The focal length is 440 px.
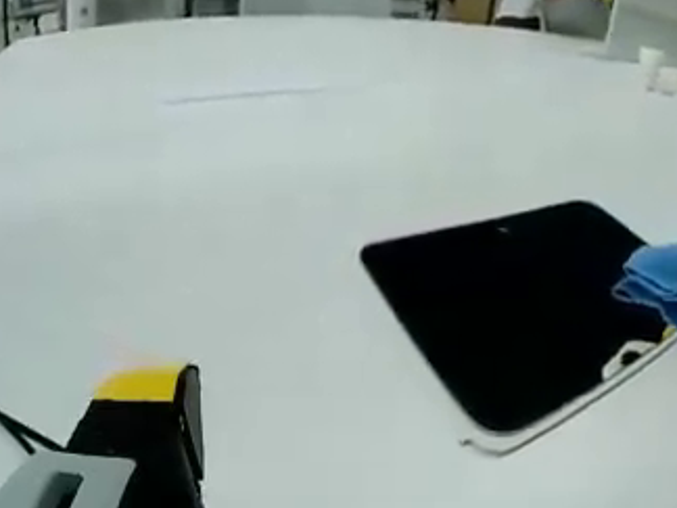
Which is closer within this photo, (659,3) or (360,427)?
(360,427)

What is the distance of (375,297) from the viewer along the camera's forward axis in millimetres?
277

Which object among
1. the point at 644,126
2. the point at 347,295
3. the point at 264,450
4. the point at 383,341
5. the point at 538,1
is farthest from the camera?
the point at 538,1

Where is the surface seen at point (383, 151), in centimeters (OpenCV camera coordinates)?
(4.5, -10.4, 44.1)

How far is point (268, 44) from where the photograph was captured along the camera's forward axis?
31.48 inches

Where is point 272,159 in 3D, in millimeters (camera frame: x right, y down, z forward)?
(-65, -88, 421)

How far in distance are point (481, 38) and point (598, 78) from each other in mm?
341

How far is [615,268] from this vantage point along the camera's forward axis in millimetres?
291

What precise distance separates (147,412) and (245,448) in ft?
0.40

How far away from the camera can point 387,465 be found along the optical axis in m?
0.19

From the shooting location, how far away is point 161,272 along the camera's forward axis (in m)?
0.29

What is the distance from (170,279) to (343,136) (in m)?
0.26

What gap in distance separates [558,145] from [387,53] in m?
0.44

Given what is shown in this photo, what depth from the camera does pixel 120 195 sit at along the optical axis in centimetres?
35.9

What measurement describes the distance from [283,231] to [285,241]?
0.51 inches

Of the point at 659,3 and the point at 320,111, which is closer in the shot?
the point at 320,111

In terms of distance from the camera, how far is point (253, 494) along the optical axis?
178mm

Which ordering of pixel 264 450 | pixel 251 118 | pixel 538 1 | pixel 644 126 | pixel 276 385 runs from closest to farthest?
pixel 264 450
pixel 276 385
pixel 251 118
pixel 644 126
pixel 538 1

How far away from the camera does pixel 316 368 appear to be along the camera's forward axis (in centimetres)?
23.5

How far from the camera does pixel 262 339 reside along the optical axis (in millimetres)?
250

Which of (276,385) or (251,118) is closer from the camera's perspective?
(276,385)

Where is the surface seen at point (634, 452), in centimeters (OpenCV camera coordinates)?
(14.5, 11.3, 17.9)

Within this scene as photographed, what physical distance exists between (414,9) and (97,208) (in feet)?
9.89
